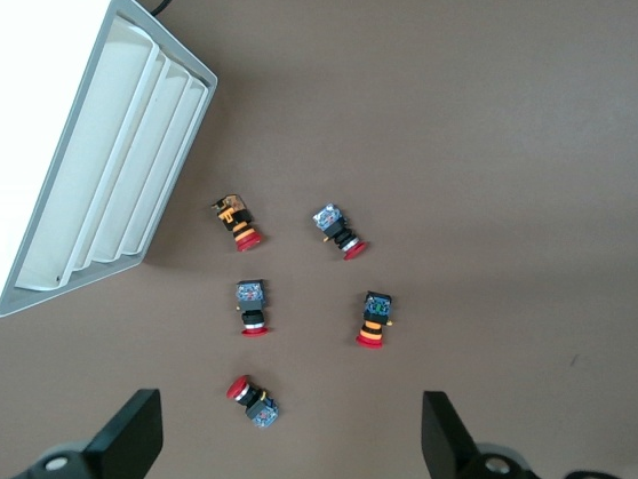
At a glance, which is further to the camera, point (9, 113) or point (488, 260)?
point (488, 260)

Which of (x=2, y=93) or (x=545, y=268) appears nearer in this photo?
(x=2, y=93)

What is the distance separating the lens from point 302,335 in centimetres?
65.2

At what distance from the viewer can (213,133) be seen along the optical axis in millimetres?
624

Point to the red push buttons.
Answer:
(253, 402)

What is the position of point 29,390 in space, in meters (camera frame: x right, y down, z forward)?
(-0.450, 0.235, 0.677)

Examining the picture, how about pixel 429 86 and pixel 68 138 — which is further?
pixel 429 86

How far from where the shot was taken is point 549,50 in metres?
0.597

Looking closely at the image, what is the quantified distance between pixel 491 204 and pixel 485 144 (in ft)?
0.271

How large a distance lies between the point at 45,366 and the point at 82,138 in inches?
17.60

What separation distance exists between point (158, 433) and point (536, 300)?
2.004ft

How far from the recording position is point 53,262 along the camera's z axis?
43.2 centimetres

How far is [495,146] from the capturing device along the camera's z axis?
24.14 inches

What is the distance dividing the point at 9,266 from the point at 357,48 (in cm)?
48.2

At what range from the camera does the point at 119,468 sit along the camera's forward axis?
11.9cm

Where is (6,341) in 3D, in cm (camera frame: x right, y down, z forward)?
(-47.9, 15.6, 66.9)

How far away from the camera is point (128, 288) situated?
2.142 feet

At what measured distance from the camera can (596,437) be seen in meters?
0.654
